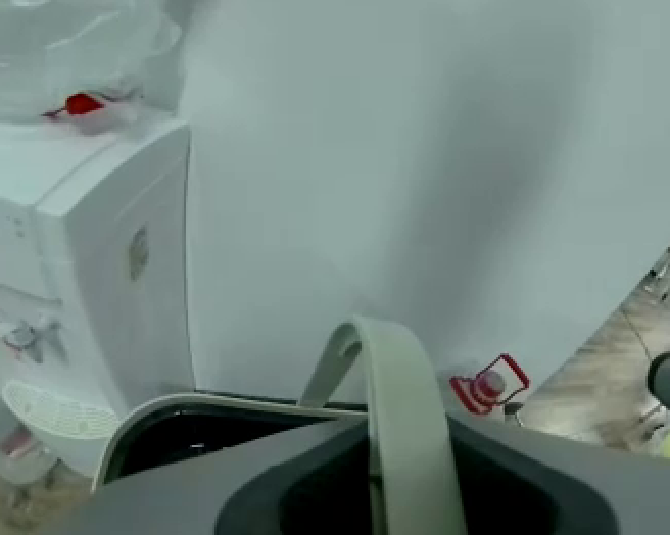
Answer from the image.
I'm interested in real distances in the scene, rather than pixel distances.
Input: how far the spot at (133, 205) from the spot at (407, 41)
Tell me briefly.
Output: Approximately 15.1 inches.
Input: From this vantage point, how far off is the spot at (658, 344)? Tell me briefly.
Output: Roughly 72.8 inches.
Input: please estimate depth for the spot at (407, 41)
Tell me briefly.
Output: 13.6 inches.
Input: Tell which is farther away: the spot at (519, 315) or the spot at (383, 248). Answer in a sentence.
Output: It's the spot at (519, 315).
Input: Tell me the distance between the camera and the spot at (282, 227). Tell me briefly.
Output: 20.5 inches.
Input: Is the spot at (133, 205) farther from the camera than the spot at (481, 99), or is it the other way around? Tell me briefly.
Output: The spot at (481, 99).
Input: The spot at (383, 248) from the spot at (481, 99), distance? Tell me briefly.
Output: About 11.7 inches apart.
